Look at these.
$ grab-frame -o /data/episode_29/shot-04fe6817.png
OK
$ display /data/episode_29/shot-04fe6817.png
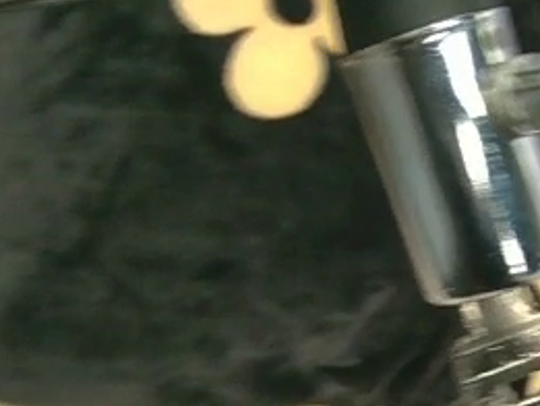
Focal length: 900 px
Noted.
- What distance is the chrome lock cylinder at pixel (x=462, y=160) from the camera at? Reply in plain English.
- In camera coordinates, the chrome lock cylinder at pixel (x=462, y=160) has a depth of 127 millimetres.
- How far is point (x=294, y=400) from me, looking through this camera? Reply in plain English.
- Relative to the camera, point (x=294, y=400) sits at a depth of 498 millimetres.
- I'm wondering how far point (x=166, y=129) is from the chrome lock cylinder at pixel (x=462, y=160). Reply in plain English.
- The segment joining the chrome lock cylinder at pixel (x=462, y=160) and point (x=166, y=129) has a length of 303 millimetres.
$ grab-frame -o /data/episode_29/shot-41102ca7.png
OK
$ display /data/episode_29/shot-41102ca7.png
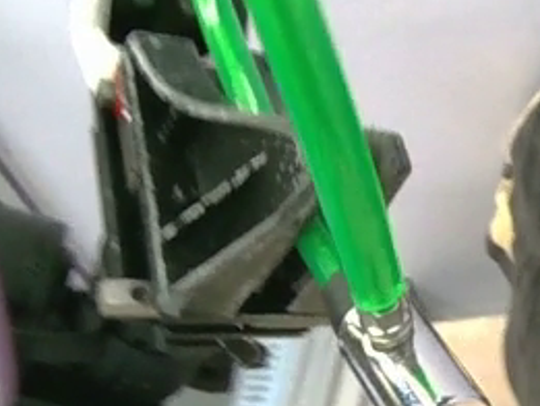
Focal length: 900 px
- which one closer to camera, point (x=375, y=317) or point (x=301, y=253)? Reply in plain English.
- The nearer to the camera, of point (x=375, y=317) and point (x=301, y=253), is point (x=375, y=317).
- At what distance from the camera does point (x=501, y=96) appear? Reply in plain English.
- The camera is separated from point (x=501, y=96) by 625 millimetres.
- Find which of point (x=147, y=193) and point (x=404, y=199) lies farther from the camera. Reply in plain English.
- Checking point (x=147, y=193) against point (x=404, y=199), the farther from the camera turns out to be point (x=404, y=199).
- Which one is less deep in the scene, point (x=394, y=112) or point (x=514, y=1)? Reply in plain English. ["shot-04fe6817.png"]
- Comparing point (x=394, y=112) and point (x=514, y=1), the smaller distance from the camera belongs to point (x=394, y=112).
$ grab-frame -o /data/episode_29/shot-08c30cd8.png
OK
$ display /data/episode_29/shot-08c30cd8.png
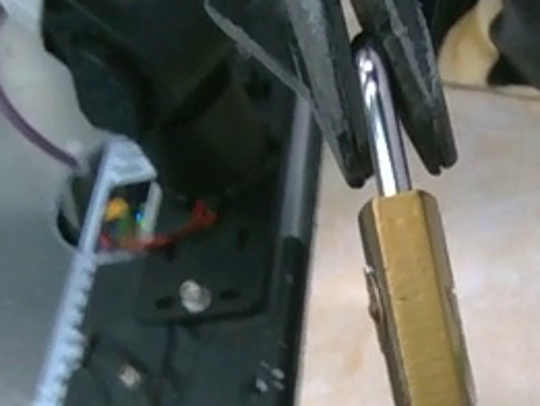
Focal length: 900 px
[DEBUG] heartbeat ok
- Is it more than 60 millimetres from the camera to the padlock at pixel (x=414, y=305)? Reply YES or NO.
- YES
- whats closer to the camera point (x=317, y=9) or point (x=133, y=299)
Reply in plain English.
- Between point (x=133, y=299) and point (x=317, y=9), the nearer to the camera turns out to be point (x=317, y=9).
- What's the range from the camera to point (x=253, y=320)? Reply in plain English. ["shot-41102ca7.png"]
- Judging by eye, point (x=253, y=320) is 291 millimetres from the camera.
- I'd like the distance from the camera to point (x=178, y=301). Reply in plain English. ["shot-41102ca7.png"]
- The camera is separated from point (x=178, y=301) by 272 millimetres.
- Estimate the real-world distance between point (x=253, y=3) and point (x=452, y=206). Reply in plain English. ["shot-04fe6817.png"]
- From point (x=253, y=3) to point (x=452, y=206) it is 325 millimetres.
